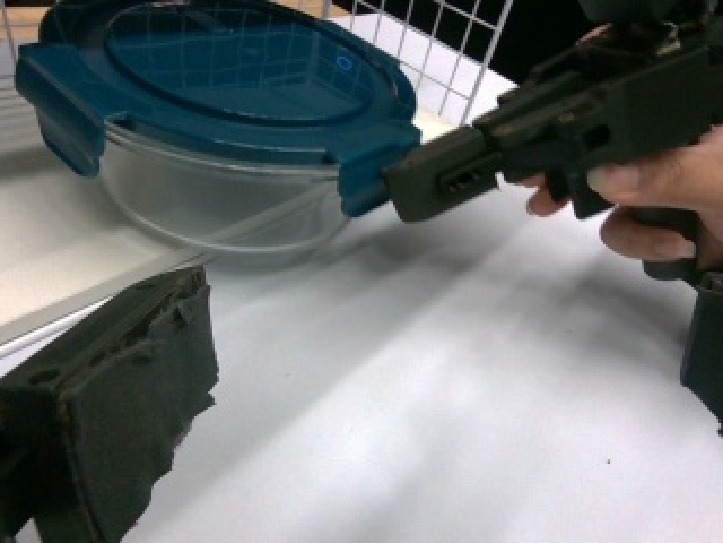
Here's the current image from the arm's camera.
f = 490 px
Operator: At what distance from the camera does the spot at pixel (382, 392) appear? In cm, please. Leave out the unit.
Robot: 21
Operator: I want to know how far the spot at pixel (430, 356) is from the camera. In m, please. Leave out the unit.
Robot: 0.23
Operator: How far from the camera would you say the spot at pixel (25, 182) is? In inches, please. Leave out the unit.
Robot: 9
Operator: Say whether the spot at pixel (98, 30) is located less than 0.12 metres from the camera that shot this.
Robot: no
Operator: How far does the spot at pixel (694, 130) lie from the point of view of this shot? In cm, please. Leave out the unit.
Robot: 16
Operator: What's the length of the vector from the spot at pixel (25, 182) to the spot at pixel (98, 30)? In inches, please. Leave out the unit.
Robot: 3
